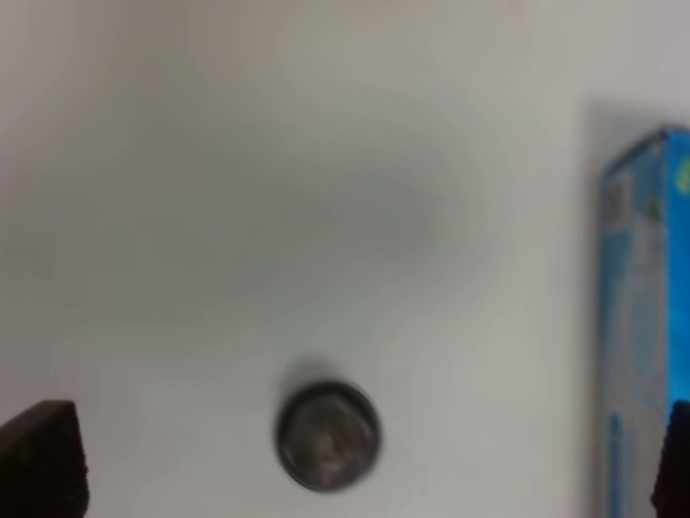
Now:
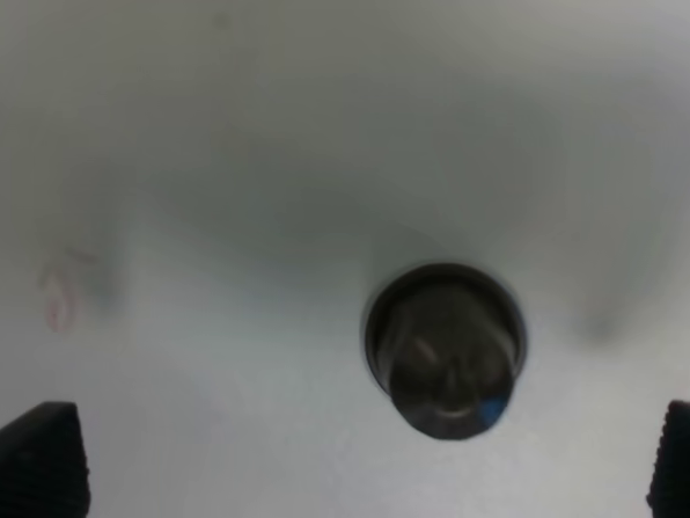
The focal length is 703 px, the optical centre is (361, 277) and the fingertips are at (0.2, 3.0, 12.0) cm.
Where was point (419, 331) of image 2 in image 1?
[308, 418]
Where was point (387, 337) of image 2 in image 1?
[290, 430]
